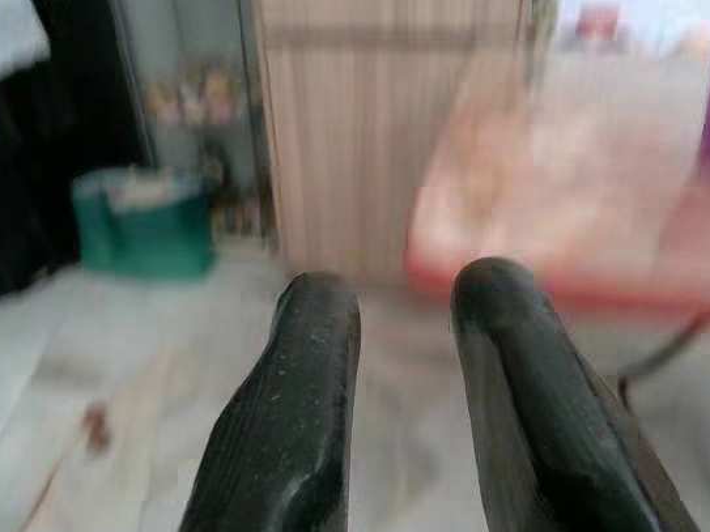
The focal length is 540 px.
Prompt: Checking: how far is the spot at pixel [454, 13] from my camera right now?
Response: Looking through the camera, the spot at pixel [454, 13] is about 1.057 metres away.

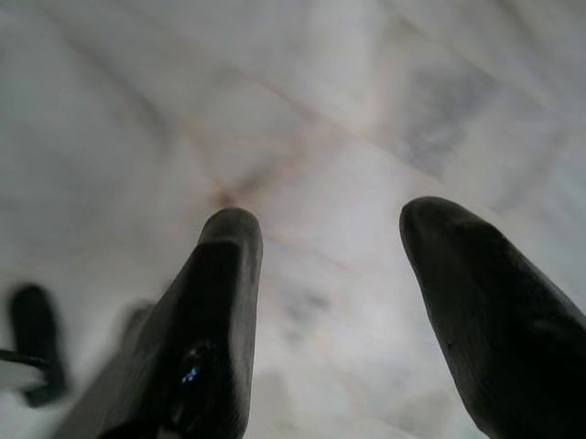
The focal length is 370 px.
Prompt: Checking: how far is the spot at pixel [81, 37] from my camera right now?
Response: Looking through the camera, the spot at pixel [81, 37] is about 0.783 metres away.

